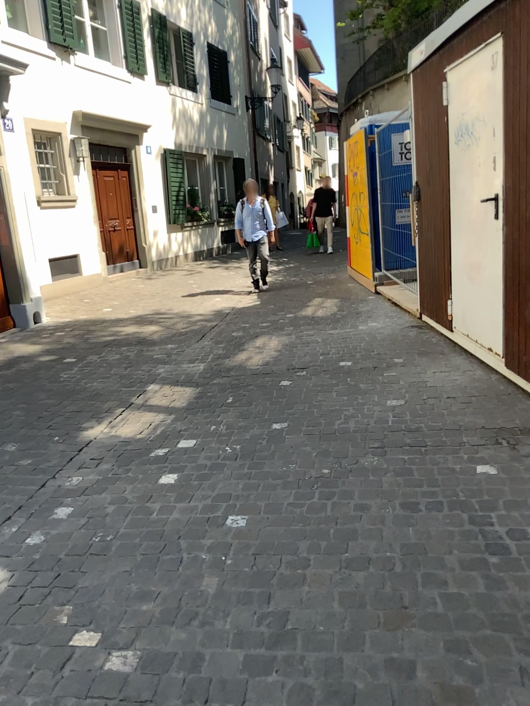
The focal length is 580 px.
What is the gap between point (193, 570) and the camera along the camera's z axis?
2260 millimetres

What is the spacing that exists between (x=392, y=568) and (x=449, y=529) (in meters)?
0.36

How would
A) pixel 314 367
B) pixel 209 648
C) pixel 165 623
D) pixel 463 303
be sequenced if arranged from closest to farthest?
pixel 209 648 < pixel 165 623 < pixel 463 303 < pixel 314 367

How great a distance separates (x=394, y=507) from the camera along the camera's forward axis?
2.56 metres

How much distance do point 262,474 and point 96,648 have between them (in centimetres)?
125

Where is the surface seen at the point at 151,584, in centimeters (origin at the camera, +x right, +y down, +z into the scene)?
(-43, 89, 220)

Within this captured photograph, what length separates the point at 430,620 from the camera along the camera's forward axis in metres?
1.88

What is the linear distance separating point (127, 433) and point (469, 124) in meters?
3.14

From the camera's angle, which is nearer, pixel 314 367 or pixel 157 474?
pixel 157 474

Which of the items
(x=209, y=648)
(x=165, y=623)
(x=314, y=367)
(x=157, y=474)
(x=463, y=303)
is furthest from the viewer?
(x=314, y=367)

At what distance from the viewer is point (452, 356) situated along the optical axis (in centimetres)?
471

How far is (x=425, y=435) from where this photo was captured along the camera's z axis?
128 inches

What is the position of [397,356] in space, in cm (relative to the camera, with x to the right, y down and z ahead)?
(109, 4, 484)

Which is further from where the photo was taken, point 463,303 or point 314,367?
point 314,367

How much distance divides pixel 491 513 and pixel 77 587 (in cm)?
170

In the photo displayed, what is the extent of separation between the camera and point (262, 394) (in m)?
4.23

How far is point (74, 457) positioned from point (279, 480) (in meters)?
1.31

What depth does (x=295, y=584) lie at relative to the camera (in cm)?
212

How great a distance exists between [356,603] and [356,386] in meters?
2.32

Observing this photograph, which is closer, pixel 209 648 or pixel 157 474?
pixel 209 648

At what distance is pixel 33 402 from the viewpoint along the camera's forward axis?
4480 millimetres

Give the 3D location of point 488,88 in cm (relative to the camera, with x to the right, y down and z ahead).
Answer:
(140, -166, 367)

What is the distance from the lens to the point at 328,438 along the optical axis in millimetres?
3344
